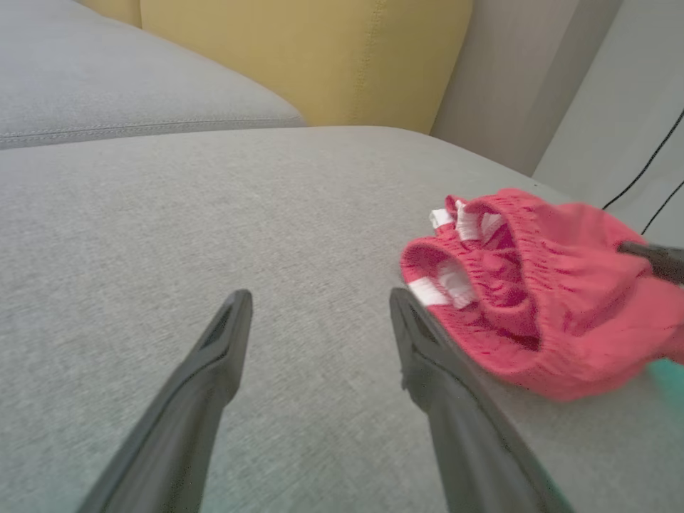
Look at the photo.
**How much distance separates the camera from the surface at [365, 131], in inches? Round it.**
20 in

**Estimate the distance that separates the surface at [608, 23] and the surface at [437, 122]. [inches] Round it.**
14 in

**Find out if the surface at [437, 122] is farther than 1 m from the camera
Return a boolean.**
False

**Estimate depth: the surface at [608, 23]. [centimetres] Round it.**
69 cm

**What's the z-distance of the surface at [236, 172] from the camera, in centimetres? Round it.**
27 cm

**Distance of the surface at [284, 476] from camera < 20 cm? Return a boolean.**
True

